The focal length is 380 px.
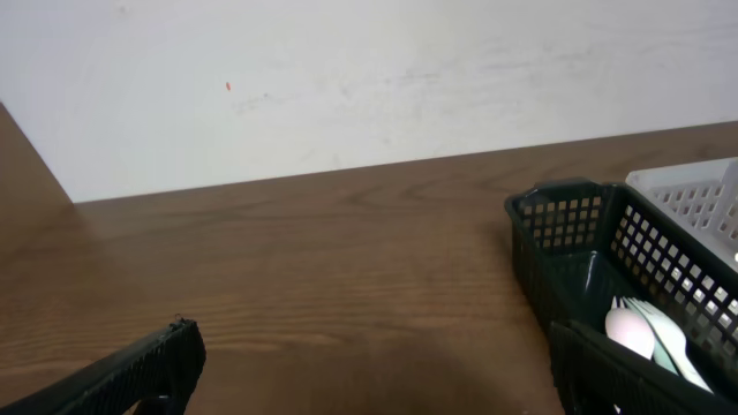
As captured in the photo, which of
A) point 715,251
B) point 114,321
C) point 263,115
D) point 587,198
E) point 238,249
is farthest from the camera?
point 263,115

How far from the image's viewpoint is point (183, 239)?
21.25 inches

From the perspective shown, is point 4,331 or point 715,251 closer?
point 715,251

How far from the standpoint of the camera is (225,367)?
1.173 feet

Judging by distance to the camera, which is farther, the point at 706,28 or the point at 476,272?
the point at 706,28

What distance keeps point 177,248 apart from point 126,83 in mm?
268

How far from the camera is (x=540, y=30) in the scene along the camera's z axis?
527 millimetres

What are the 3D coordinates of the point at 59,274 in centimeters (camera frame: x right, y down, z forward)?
(-42.9, 9.1, 50.8)

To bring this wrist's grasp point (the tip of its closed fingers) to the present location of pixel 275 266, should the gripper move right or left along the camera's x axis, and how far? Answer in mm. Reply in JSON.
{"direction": "left", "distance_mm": 120}

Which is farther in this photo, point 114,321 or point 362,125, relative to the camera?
point 362,125

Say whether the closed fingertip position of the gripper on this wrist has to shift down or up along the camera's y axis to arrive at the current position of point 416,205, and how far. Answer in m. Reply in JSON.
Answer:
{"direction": "up", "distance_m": 0.037}

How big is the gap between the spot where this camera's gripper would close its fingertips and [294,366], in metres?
0.288

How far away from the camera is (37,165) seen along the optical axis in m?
0.620

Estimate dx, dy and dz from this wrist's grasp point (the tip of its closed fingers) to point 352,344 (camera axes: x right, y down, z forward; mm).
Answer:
(-18, 98, 267)

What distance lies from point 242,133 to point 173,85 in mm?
120

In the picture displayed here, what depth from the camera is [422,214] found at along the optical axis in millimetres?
517

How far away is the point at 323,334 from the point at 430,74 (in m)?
0.399

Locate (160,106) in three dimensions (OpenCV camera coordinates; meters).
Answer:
(-0.332, -0.160, 0.583)

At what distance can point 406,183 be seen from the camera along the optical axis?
1.927ft

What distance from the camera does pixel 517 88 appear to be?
0.574m

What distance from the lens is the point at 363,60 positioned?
547 mm

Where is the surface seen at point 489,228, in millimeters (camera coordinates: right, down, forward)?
(149, 26, 475)

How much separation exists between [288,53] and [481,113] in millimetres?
309

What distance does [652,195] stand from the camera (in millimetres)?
353

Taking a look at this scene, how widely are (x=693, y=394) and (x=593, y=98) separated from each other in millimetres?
639

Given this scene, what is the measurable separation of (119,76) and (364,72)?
36.9 centimetres

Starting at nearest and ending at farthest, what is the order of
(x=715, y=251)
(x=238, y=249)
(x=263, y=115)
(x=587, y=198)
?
(x=715, y=251), (x=587, y=198), (x=238, y=249), (x=263, y=115)
